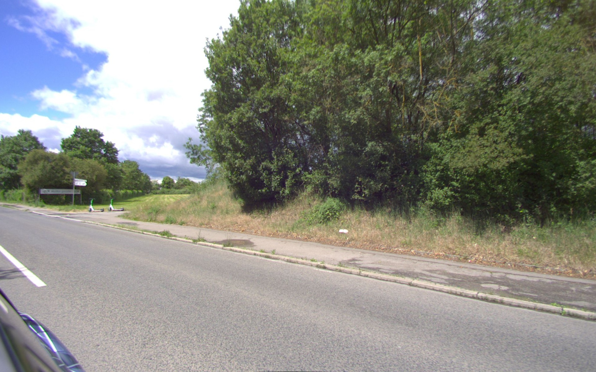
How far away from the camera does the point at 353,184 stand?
1075 centimetres

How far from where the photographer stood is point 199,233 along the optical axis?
12441mm

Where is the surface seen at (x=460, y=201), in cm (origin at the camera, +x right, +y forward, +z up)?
(469, 869, -44)

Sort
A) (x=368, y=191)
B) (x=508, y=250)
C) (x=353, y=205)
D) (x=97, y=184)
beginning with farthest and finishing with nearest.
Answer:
(x=97, y=184)
(x=353, y=205)
(x=368, y=191)
(x=508, y=250)

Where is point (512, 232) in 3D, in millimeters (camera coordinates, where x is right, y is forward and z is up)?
(5254, 7435, -1104)

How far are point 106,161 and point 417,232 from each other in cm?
6947

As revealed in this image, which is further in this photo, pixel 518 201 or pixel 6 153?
pixel 6 153

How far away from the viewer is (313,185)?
43.1 feet

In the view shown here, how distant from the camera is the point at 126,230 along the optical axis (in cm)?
1350

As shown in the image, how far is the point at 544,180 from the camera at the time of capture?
7.64 meters

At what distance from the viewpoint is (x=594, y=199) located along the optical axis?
22.6 ft

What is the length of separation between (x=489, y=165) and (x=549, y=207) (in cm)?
162

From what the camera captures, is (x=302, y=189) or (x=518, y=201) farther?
(x=302, y=189)

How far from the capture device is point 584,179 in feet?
22.6

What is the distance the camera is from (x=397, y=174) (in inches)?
428

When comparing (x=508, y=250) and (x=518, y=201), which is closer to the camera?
(x=508, y=250)

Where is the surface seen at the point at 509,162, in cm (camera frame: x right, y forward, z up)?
(451, 648, 45)

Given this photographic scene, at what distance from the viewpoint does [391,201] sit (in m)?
10.3

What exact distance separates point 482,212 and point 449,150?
1.92 metres

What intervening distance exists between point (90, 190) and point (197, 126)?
3580 cm

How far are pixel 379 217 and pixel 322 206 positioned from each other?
2064 millimetres

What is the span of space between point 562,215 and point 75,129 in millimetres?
76105

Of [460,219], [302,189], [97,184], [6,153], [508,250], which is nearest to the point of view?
[508,250]
